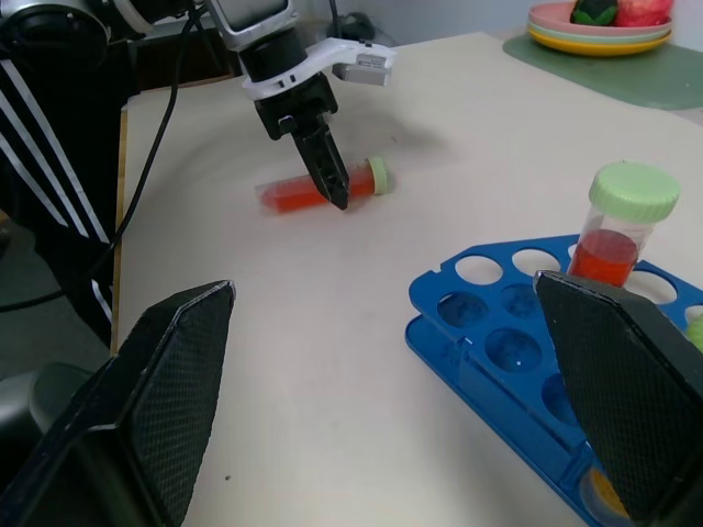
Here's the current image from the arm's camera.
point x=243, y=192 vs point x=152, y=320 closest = Point x=152, y=320
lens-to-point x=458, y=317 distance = 25 cm
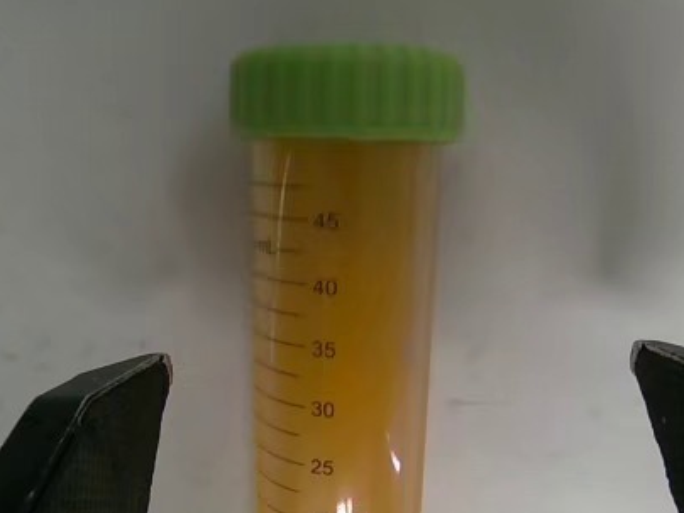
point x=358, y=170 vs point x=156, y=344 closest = Point x=358, y=170
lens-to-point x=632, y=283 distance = 12 cm
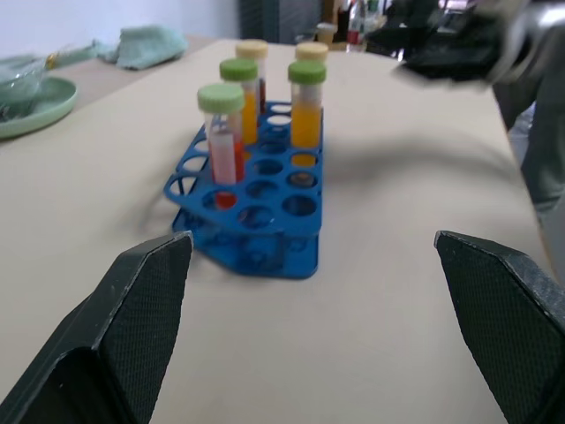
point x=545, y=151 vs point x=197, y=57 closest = Point x=197, y=57
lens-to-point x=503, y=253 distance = 7 cm
